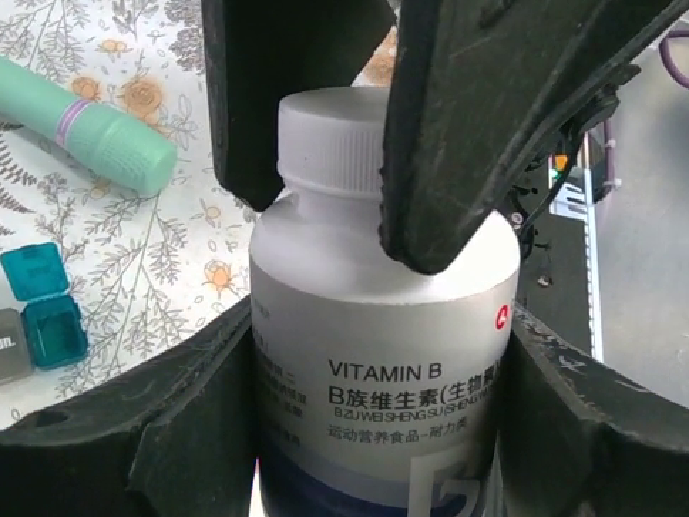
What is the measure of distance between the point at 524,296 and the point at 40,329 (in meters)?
0.331

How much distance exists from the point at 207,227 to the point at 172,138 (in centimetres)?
7.5

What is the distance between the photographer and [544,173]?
51.9cm

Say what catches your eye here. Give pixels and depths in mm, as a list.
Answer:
- teal cube (43, 312): 364 mm
- mint-green organizer strip (10, 97): 407 mm

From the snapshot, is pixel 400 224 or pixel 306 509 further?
pixel 306 509

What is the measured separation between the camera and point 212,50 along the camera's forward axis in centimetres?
9.9

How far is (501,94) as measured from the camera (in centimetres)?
8.3

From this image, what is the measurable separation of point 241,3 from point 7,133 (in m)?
0.394

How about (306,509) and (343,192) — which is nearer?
(343,192)

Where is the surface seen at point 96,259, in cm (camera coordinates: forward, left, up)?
(40.6, 15.9, 0.0)

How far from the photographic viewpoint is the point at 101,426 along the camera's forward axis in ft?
0.238

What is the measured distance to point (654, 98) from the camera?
607 mm

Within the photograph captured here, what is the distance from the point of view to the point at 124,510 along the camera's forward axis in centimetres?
6.8

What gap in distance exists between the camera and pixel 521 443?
0.109 m

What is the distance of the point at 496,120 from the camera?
85mm

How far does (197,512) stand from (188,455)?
1.1 cm

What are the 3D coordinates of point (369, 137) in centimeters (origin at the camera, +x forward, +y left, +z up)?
(8.8, -0.4, 1.8)

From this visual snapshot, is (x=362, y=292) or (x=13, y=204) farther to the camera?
(x=13, y=204)
